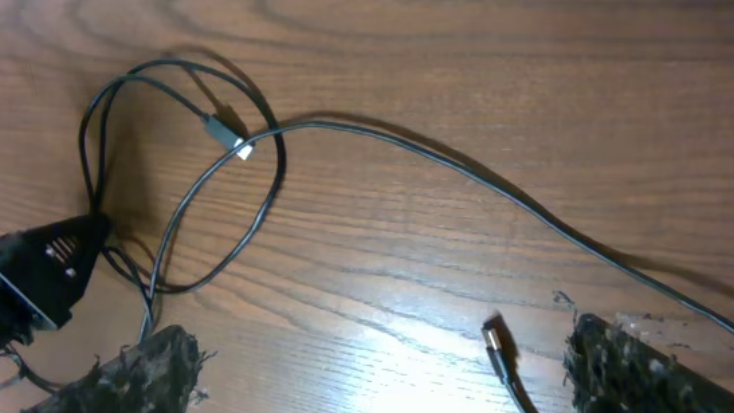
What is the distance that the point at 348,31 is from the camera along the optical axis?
29.5cm

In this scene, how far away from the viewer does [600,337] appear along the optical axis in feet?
0.271

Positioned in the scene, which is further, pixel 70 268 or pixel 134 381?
pixel 70 268

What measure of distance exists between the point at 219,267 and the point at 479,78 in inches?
9.60

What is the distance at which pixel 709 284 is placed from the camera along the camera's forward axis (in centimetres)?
22.9

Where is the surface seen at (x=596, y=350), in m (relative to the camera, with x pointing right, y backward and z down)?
(0.045, -0.084, 0.028)

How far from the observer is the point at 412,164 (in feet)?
0.937

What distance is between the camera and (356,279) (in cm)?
30.7

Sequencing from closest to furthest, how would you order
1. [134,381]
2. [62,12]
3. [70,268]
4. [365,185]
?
[134,381], [365,185], [70,268], [62,12]

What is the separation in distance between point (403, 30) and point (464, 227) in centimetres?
13.3

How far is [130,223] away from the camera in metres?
0.387

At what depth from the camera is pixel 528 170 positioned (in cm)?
25.9

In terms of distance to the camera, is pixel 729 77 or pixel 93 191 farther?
pixel 93 191

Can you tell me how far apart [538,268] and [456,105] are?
11.2cm

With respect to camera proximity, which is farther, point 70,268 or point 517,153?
point 70,268

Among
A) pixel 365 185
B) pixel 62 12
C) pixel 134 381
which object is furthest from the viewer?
pixel 62 12

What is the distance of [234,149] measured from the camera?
0.331 m

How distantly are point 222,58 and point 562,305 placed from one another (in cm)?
29.7

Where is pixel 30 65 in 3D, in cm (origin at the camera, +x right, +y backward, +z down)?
(-33.0, -42.4, -13.9)

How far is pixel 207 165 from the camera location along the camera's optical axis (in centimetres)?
35.0

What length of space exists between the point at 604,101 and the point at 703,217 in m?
0.080

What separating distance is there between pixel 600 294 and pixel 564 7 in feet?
0.542

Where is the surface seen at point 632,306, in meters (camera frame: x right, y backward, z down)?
(0.150, -0.243, 0.056)
